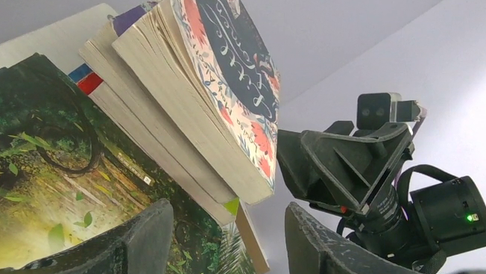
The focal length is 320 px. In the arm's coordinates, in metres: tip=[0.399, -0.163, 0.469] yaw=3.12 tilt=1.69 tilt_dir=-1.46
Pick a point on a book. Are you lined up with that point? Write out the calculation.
Book: pixel (192, 51)
Spot straight below the gripper: (161, 245)
Offset right in the image ~ -0.048 m, after correcting for the viewing angle (in raw pixels, the point is right of the landing spot)
Offset up in the image ~ 0.065 m
Image right, in the arm's axes = (cos(yaw), sin(yaw)) = (cos(3.12), sin(3.12)) = (-1.000, 0.022)
Image up, in the arm's axes = (-sin(yaw), cos(yaw)) = (-0.022, -1.000)
Move = offset right * image right + offset up * image up = -0.048 * (-1.000, 0.022) + 0.065 * (-0.022, -1.000) = (0.047, -0.066) m
New position = tip + move = (0.399, -0.163) + (0.047, -0.066) = (0.446, -0.229) m
Distance to move = sqrt(0.047**2 + (-0.066)**2) = 0.081 m
Lined up (within 0.02 m)? 0.081 >= 0.02, so no
